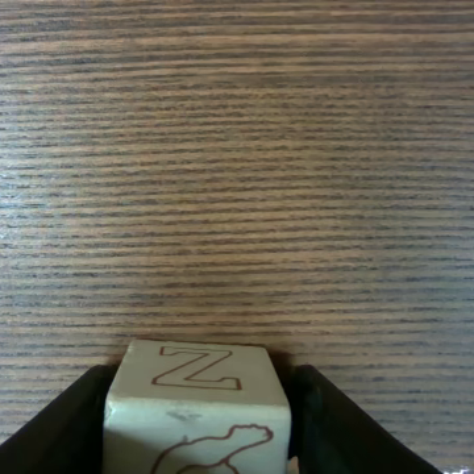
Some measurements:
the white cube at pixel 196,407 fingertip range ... 25 millimetres
